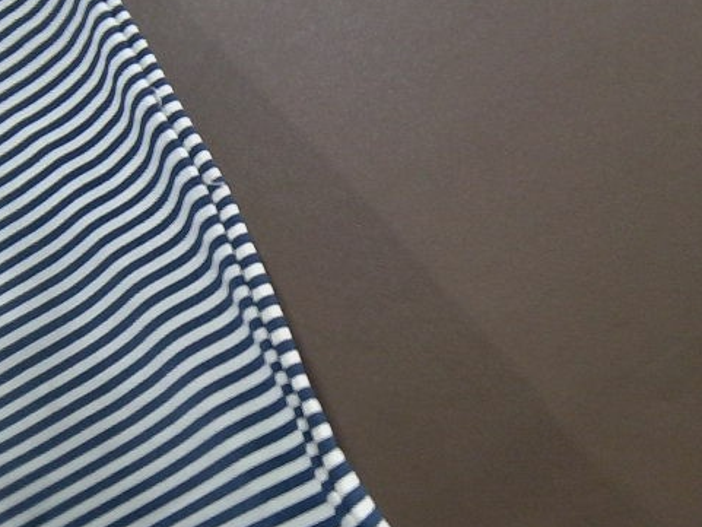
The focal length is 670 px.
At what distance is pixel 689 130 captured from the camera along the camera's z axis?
0.198 m

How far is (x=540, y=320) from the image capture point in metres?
0.196

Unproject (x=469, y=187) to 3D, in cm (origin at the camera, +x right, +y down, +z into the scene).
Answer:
(3.5, -2.3, 20.3)

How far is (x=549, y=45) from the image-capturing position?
0.206 m

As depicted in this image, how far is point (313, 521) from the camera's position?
0.593 feet

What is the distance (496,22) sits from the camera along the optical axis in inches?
8.22

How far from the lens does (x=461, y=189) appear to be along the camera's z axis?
0.667 ft

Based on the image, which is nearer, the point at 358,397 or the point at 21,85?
the point at 358,397

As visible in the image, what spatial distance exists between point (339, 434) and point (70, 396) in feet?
0.274

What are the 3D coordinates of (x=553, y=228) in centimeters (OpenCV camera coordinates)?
(5.9, -1.0, 19.9)

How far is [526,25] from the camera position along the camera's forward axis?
208mm

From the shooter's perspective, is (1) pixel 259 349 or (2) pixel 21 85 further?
(2) pixel 21 85

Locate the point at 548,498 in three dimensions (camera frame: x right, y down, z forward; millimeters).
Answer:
(55, 66, 189)

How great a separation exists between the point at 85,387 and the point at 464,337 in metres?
0.116

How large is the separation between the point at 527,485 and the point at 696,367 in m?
0.058

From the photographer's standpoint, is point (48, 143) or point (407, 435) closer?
point (407, 435)

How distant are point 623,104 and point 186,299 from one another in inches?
5.59

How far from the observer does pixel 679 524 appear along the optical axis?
0.606ft

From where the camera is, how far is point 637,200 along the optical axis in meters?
0.197

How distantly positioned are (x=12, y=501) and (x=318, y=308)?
0.110 metres

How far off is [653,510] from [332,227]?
0.121 m
